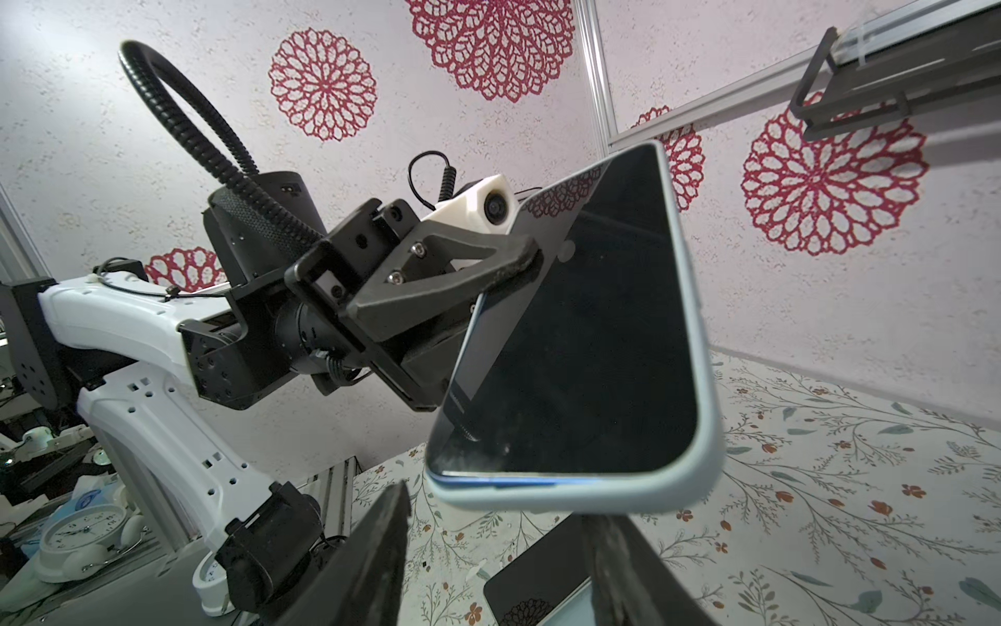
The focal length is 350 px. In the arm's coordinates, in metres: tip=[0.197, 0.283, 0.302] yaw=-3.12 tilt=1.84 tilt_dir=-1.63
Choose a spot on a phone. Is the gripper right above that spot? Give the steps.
Phone: pixel (578, 420)
Where the gripper would land: (498, 506)
Gap right in the picture ≈ 0.026 m
Gap up in the picture ≈ -0.016 m (measured in the arm's xy plane; from this camera angle, the point appears above the landing spot)
Picture right, in the arm's axes = (cos(yaw), sin(yaw)) = (cos(-3.12), sin(-3.12)) = (-1.000, -0.022)
Picture up, in the arm's axes = (-sin(yaw), cos(yaw)) = (0.022, -1.000)
Move = gap right * picture right + gap up * picture up = 0.026 * (-1.000, -0.022) + (-0.016) * (0.022, -1.000) = (-0.026, 0.015) m
Goal = tip + move = (0.197, 0.283) + (-0.026, 0.015) = (0.171, 0.298) m
Distance to move = sqrt((-0.026)^2 + 0.015^2) = 0.030 m
Lined up (within 0.02 m)? 0.030 >= 0.02, so no
